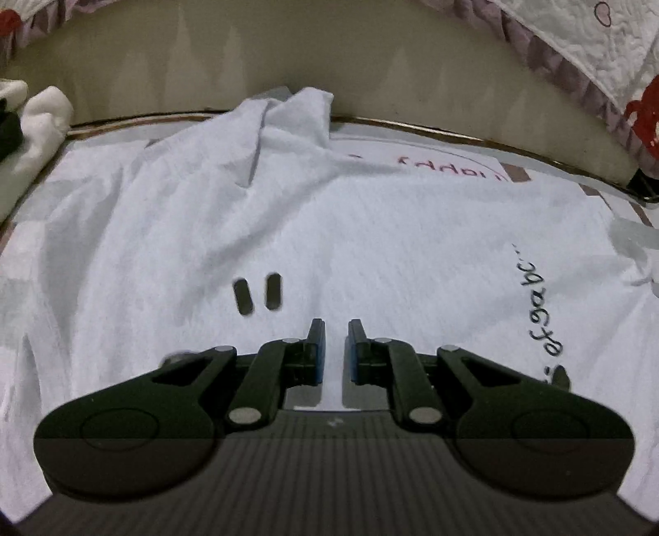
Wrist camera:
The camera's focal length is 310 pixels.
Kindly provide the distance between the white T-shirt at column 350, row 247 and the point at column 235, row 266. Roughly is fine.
0.08m

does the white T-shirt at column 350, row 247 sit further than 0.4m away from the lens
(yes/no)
no

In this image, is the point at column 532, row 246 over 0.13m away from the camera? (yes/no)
yes

